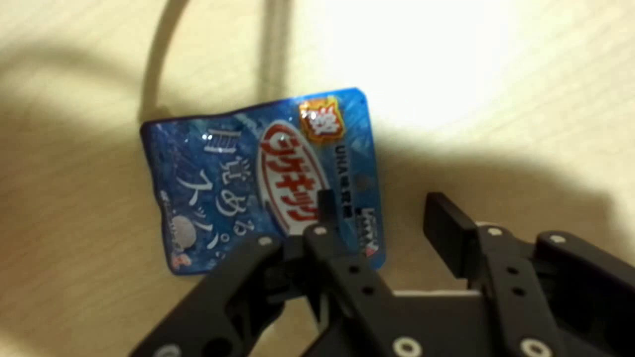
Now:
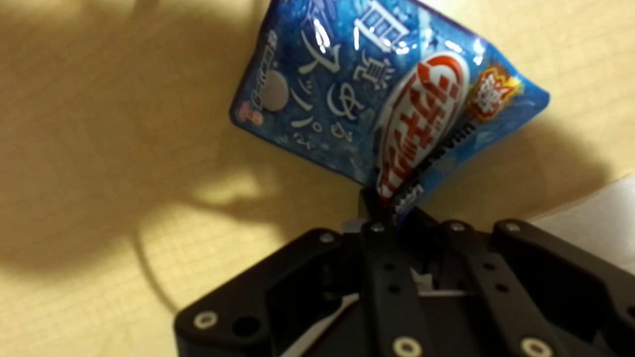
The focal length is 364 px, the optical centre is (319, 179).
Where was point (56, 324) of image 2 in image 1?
out of view
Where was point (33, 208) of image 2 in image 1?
hidden
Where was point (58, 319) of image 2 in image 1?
out of view
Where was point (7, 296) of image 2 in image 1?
out of view
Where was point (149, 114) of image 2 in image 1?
hidden
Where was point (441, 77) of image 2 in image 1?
moved
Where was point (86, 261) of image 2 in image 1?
out of view
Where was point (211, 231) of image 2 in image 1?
out of view
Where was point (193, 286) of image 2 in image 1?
out of view
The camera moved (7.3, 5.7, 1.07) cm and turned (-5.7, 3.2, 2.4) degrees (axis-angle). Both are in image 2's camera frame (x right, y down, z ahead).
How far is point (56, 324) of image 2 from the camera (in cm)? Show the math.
Match in image 1: out of view, so can't triangulate
Depth ~ 22.1 cm
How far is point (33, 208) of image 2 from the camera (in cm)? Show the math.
Match in image 1: hidden, so can't triangulate
Depth ~ 20.4 cm
